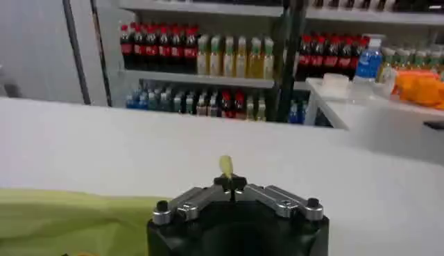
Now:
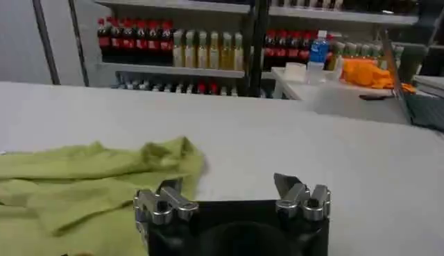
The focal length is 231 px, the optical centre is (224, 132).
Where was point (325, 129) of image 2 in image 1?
[389, 181]
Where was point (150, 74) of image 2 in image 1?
[173, 82]
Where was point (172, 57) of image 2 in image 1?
[196, 65]
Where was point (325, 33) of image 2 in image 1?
[377, 42]
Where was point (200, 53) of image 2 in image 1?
[225, 61]
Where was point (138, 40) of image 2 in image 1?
[161, 47]
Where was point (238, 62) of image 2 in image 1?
[267, 70]
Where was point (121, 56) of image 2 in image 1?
[144, 63]
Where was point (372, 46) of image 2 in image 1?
[430, 52]
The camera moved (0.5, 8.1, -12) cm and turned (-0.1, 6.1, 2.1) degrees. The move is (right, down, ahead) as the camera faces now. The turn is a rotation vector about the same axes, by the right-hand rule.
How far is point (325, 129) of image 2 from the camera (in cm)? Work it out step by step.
Match in image 1: (389, 181)
Lens distortion: small
Corrected for the turn = (389, 181) rotated by (0.1, -6.1, -2.1) degrees = (356, 172)
Shift in y = 172 - 129 = 43 px
Pixels from centre = 172 - 132 = 40 px
Depth = (focal length * move down - pixels from centre * move ahead) / shift = (231 * 8.1 - 40 * (-12)) / 43 = (1871.1 - (-480)) / 43 = 2351.1 / 43 = 54.7 cm
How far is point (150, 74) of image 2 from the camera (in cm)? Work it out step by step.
Match in image 1: (173, 82)
Lens distortion: small
Corrected for the turn = (173, 82) rotated by (0.1, -6.1, -2.1) degrees = (145, 82)
Shift in y = 82 - 74 = 8 px, too small to triangulate
Depth by eye ≈ 159.1 cm
